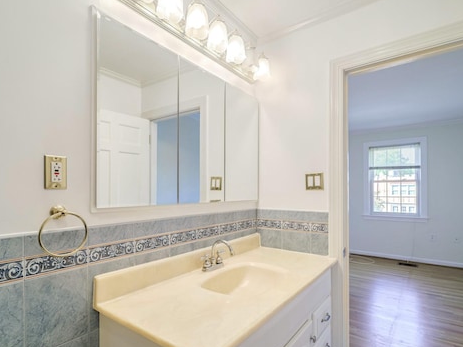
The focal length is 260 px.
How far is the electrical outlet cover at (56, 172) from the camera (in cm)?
88.0
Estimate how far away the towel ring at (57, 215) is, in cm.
88.7
